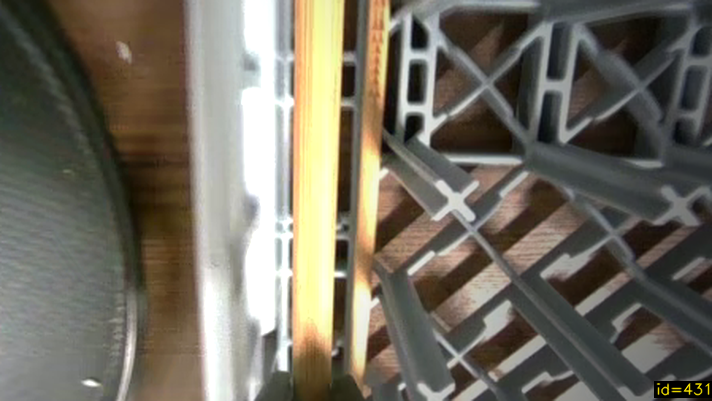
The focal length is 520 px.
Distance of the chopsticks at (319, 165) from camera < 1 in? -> No.
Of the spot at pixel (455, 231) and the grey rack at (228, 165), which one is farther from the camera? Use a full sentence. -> Seen from the camera, of the grey rack at (228, 165) and the spot at pixel (455, 231) the further one is the spot at pixel (455, 231).
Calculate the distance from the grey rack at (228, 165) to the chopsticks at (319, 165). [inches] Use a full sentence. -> The real-world distance between the grey rack at (228, 165) and the chopsticks at (319, 165) is approximately 1.4 in.
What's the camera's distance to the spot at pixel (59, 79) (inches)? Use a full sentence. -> The camera sees the spot at pixel (59, 79) at a depth of 7.6 in.
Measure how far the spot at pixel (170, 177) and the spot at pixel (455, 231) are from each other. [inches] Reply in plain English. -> Straight-line distance, the spot at pixel (170, 177) to the spot at pixel (455, 231): 4.6 in.
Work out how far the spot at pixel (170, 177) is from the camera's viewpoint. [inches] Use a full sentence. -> In camera coordinates, the spot at pixel (170, 177) has a depth of 8.2 in.
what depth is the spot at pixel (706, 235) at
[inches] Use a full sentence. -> Measured from the camera, the spot at pixel (706, 235) is 8.7 in away.
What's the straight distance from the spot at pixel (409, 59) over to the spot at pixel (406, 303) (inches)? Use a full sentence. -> A string stretched from the spot at pixel (409, 59) to the spot at pixel (406, 303) would measure 3.4 in.
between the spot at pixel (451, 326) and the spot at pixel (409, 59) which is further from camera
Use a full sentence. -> In this photo, of the spot at pixel (451, 326) and the spot at pixel (409, 59), the more distant one is the spot at pixel (451, 326).
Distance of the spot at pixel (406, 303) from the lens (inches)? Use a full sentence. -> The camera sees the spot at pixel (406, 303) at a depth of 7.2 in.
